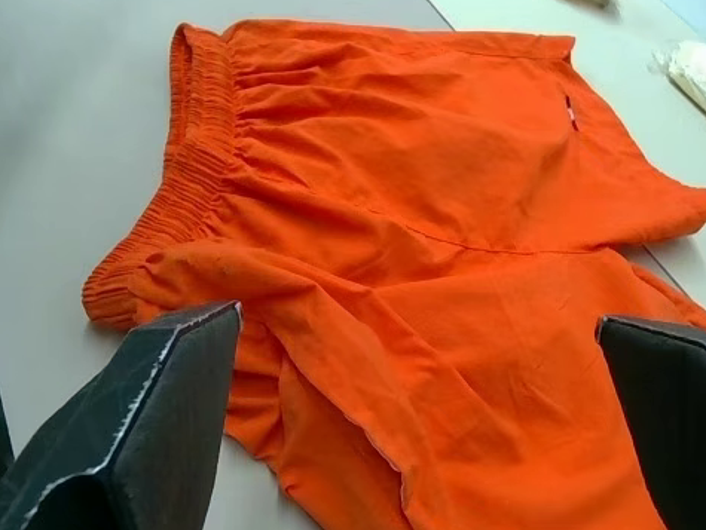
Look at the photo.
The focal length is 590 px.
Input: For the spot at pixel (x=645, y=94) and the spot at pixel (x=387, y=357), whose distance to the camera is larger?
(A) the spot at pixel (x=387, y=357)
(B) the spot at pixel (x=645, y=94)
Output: (B) the spot at pixel (x=645, y=94)
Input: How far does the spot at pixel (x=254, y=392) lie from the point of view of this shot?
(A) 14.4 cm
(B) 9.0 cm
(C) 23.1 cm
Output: (C) 23.1 cm
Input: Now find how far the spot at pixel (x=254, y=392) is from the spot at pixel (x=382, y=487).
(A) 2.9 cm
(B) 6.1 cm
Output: (B) 6.1 cm
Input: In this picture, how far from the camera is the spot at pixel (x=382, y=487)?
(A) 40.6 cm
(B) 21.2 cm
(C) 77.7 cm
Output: (B) 21.2 cm
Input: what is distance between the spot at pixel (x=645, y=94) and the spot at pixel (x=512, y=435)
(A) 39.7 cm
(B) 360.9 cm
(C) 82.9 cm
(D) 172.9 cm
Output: (A) 39.7 cm
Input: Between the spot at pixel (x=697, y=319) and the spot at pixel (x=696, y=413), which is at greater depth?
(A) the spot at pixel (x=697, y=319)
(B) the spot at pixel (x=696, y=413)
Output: (A) the spot at pixel (x=697, y=319)
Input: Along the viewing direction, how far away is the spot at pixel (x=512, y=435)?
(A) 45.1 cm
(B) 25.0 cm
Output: (B) 25.0 cm
